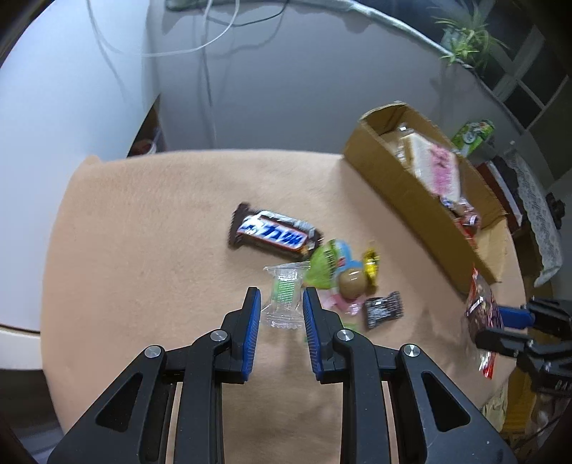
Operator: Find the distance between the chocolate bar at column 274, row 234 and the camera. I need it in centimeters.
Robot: 18 cm.
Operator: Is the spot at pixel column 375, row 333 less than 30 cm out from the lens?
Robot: Yes.
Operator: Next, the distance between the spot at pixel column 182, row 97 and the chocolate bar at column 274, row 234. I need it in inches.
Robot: 23 in.
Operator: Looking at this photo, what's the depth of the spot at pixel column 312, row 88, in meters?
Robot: 0.52 m.
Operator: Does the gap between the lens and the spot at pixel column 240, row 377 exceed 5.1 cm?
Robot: Yes.
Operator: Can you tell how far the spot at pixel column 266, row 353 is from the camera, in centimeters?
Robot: 16 cm.
